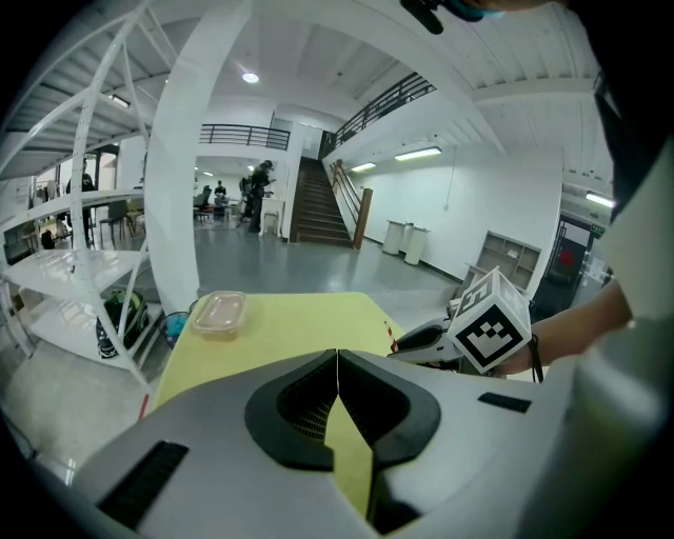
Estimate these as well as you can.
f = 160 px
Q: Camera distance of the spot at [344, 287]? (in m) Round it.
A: 1.66 meters.
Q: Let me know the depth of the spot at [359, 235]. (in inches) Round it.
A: That's 131 inches.
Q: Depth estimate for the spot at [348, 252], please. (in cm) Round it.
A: 305 centimeters, roughly.
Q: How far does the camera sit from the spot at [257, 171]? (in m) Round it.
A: Roughly 2.82 meters.
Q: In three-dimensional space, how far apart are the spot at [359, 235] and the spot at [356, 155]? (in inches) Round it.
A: approx 101 inches
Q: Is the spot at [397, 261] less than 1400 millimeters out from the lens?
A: No
